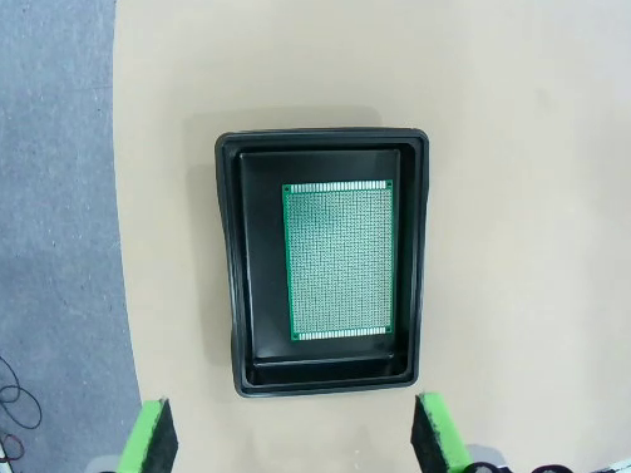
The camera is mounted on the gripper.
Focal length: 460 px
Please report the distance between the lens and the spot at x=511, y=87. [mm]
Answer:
319 mm.
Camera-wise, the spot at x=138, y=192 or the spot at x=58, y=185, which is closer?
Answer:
The spot at x=138, y=192.
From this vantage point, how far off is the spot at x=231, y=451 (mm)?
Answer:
361 mm.
